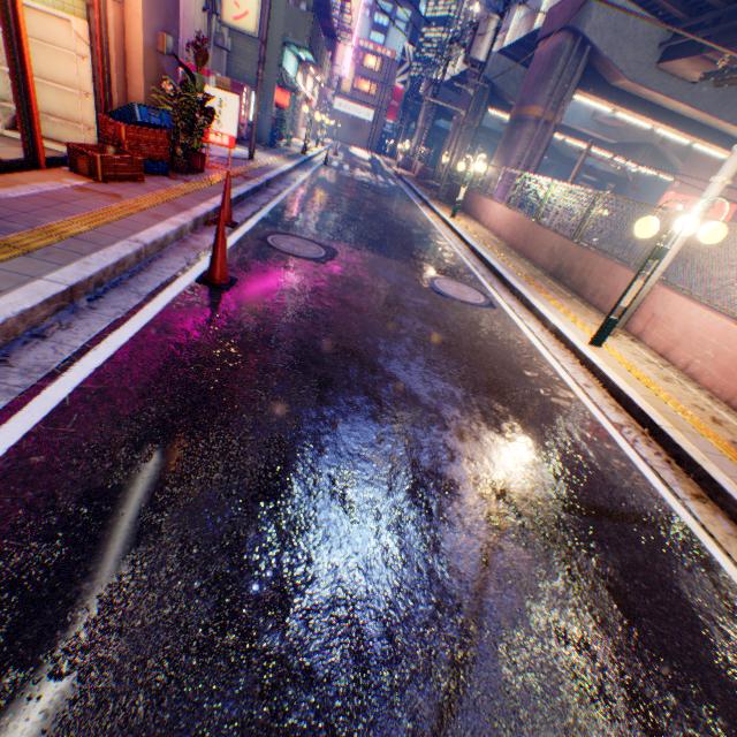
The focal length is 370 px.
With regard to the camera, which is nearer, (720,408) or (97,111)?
(720,408)

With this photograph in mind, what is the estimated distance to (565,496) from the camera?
10.1ft

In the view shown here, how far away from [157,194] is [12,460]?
5617 mm

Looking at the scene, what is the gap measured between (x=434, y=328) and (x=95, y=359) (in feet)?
13.1

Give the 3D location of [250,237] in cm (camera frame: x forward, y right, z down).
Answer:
(636, -204, -226)

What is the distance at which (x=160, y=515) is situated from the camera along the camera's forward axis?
6.56ft

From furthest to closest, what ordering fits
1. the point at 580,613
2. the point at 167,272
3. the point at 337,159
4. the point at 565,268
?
the point at 337,159 > the point at 565,268 > the point at 167,272 > the point at 580,613

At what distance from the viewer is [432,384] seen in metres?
4.00

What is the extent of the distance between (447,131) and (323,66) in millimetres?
57897

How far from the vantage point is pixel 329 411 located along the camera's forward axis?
312cm

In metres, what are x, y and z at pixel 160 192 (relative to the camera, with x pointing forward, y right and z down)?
(6.29, -3.55, -3.00)

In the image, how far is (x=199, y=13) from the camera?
12125mm

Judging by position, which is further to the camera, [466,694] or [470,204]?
[470,204]

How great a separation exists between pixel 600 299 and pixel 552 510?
23.2 ft

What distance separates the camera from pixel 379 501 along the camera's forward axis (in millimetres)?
2494

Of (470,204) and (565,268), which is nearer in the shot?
(565,268)

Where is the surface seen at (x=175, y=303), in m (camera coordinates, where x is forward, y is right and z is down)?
(3.86, -2.02, -0.68)

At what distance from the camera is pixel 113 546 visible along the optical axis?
181 cm

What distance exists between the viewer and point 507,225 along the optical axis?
13562 mm

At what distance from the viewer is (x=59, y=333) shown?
9.66 ft

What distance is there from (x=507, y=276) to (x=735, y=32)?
14.0 meters

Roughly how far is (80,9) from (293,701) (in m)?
9.58

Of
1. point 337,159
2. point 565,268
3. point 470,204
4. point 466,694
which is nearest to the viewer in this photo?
point 466,694
